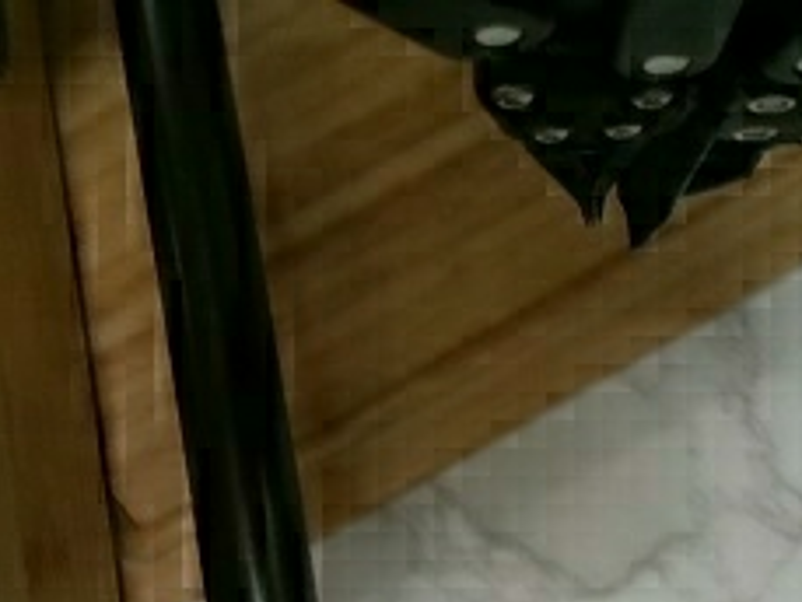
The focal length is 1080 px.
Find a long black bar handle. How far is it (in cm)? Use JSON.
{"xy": [208, 260], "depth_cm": 21.5}
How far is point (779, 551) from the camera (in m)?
0.284
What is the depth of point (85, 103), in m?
0.298
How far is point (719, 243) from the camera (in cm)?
28.9
